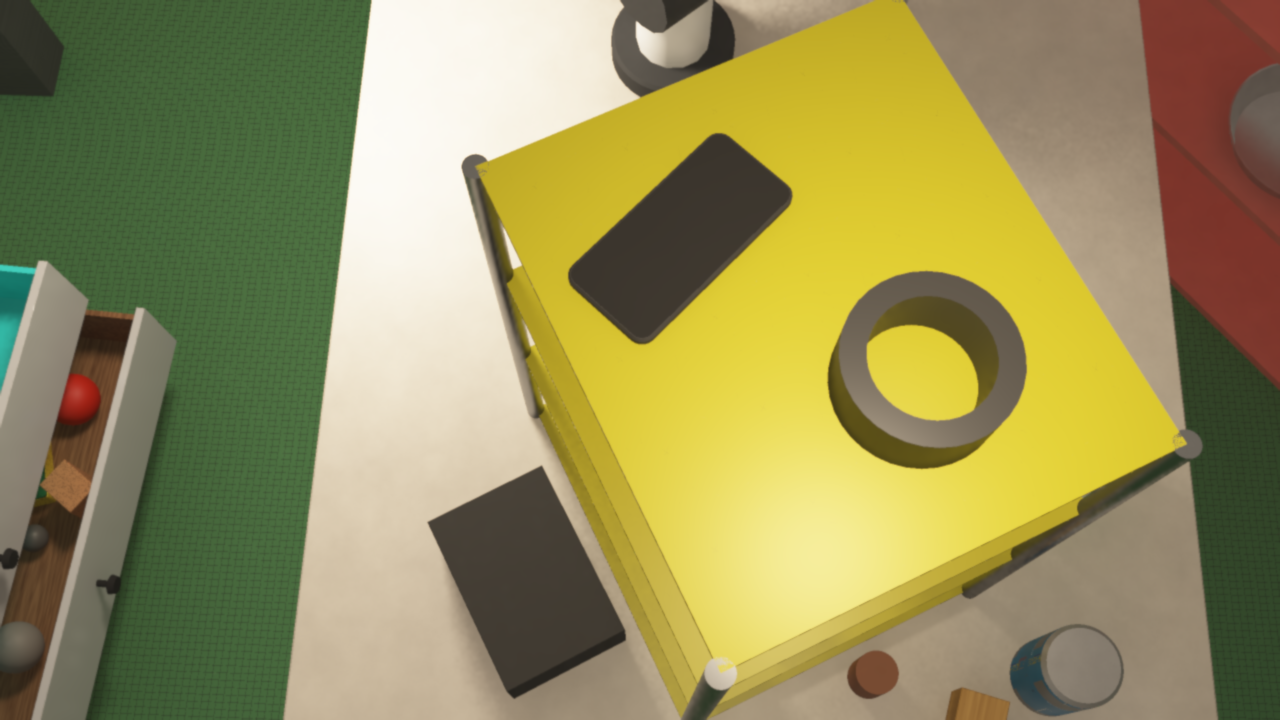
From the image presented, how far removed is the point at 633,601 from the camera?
126.5 cm

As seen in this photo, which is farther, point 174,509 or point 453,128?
point 174,509

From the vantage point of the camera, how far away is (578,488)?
130.3 cm

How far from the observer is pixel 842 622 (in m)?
0.910

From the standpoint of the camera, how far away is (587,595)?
1.198 metres

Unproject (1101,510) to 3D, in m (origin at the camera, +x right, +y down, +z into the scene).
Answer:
(0.325, 0.106, 0.904)

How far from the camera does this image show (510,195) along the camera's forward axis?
2.708ft

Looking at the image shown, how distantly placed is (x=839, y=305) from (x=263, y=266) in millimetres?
1577

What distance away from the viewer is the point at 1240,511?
2.038m

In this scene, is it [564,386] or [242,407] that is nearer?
[564,386]

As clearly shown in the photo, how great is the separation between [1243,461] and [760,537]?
62.77 inches

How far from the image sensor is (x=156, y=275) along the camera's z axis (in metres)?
2.169

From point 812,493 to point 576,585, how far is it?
48.7cm

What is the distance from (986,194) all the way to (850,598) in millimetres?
278

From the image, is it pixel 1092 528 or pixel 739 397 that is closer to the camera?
pixel 739 397

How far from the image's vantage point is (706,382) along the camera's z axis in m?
0.784

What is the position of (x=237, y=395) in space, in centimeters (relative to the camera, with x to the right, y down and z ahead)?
(-65.8, 5.8, 209.9)
